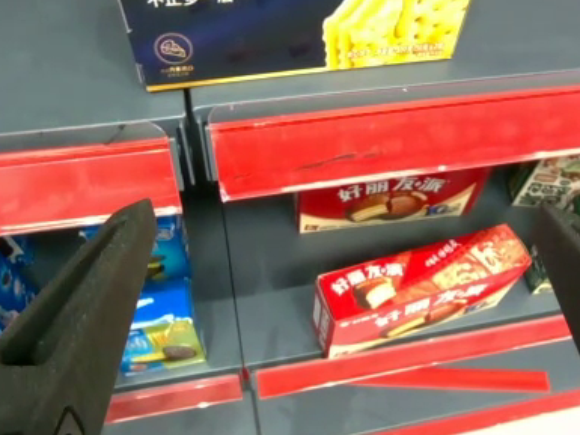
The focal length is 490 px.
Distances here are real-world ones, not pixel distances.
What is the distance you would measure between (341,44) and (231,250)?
43.9cm

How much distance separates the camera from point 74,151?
0.761ft

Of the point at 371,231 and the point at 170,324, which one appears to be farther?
the point at 371,231

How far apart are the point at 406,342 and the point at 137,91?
1.462ft

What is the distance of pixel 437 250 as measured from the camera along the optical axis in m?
0.531

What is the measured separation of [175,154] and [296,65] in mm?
74

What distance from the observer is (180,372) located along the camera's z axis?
1.815 feet

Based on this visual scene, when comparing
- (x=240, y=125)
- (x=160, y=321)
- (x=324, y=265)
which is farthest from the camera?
(x=324, y=265)

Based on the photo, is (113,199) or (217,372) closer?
(113,199)

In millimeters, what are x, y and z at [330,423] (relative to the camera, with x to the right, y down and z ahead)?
(72, 367, 848)

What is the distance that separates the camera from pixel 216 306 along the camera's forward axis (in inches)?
23.77

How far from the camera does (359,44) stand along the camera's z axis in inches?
9.51

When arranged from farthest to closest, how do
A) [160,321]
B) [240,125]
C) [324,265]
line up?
[324,265] → [160,321] → [240,125]

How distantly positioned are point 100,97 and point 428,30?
0.171 m

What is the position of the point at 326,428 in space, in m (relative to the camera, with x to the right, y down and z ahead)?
(0.063, 0.374, 0.845)

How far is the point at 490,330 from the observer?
0.591 m

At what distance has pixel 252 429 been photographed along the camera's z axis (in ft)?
2.770

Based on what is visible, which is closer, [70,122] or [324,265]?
[70,122]

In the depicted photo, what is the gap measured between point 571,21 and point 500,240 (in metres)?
0.305

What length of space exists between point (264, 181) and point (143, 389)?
0.394 meters

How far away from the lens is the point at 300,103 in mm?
244

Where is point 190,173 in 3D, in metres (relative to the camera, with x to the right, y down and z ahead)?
(-0.052, -0.022, 0.258)

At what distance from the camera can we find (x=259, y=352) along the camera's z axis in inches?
22.49
